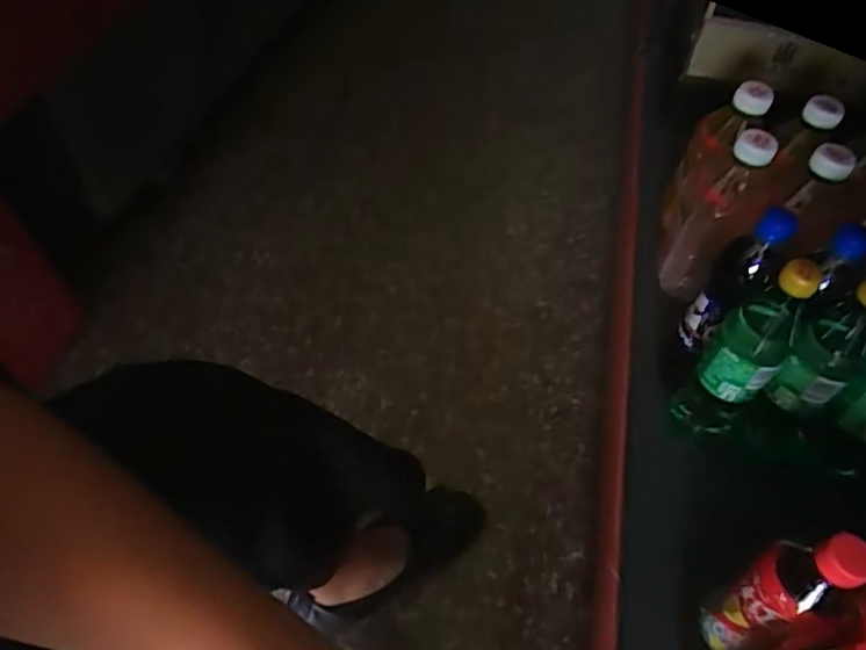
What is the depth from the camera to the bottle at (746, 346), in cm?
69.0
